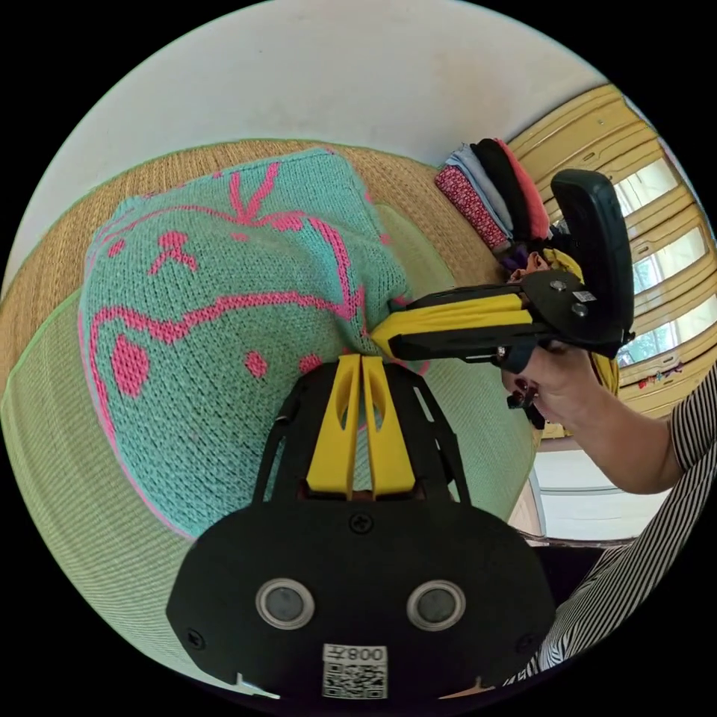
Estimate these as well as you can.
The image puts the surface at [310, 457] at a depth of 0.070 m.
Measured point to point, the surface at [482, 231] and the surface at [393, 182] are 0.310 m apart.
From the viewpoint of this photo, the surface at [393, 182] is 0.380 m away.
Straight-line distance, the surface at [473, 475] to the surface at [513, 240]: 0.669 m.
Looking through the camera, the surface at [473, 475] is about 0.254 m away.
